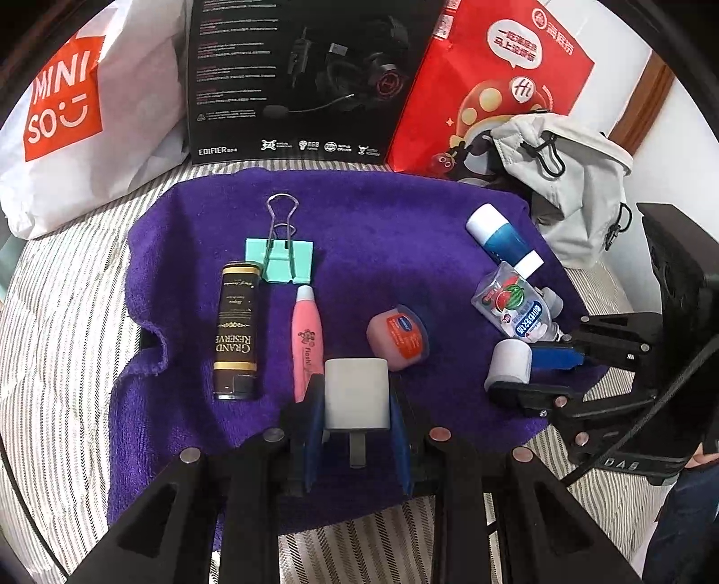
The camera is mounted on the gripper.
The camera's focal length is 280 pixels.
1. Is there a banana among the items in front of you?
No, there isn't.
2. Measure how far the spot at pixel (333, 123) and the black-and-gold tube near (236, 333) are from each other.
Approx. 217 millimetres
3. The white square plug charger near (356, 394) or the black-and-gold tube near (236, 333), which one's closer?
The white square plug charger
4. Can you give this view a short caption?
Grippers over small items on a purple towel
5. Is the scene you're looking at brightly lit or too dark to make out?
Brightly lit
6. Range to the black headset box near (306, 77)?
Approx. 172 millimetres
